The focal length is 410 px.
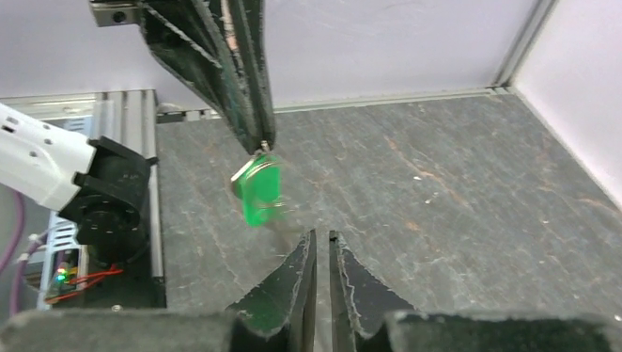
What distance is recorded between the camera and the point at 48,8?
574 mm

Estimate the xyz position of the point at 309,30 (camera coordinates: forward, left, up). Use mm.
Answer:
(695, 2, 244)

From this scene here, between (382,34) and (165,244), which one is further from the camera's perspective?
(382,34)

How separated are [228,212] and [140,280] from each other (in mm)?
140

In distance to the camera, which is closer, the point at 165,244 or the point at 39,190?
the point at 39,190

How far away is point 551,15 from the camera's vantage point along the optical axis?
765mm

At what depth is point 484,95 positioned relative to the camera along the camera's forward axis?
2.667 feet

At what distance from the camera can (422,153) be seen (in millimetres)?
675

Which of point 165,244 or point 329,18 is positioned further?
point 329,18

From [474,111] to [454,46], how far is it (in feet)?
0.452

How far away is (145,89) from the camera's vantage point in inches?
27.73

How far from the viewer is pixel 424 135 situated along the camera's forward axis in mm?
708

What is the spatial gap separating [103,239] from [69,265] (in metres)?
0.099

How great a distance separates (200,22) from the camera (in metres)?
0.176

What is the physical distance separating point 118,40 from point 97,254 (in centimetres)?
34.6

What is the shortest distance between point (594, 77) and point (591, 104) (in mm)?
47

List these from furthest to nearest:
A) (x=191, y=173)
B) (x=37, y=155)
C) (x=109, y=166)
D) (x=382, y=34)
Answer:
(x=382, y=34), (x=191, y=173), (x=109, y=166), (x=37, y=155)

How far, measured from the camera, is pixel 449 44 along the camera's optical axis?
793mm

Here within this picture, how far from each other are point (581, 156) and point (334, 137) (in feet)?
1.483

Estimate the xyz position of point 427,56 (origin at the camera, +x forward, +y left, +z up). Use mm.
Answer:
(800, -229, 235)

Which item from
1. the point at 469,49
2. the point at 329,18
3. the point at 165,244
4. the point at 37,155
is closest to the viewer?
the point at 37,155

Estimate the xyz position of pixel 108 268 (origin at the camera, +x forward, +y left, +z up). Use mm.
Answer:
(467, 231, -106)

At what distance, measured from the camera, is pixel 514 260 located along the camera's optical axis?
54.9 cm
